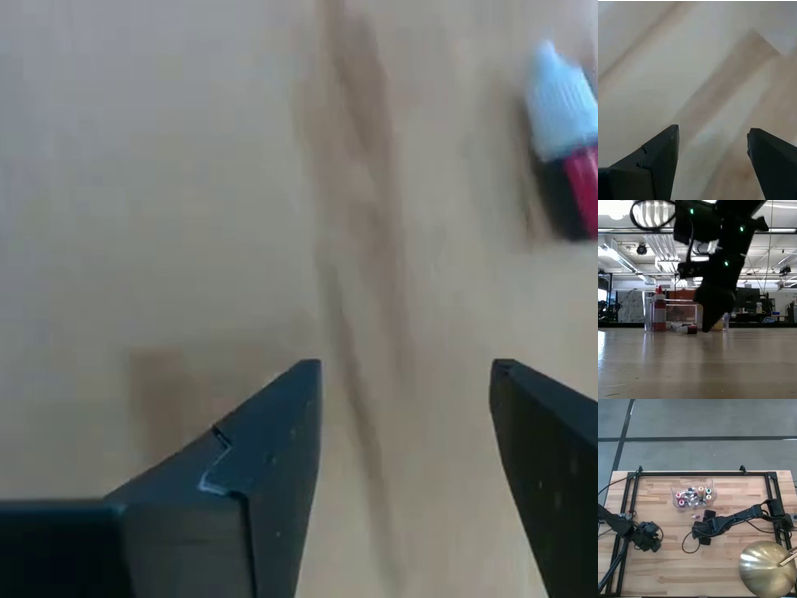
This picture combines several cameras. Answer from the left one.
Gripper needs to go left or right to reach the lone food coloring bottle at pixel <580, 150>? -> Right.
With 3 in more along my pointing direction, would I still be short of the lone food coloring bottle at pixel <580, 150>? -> No.
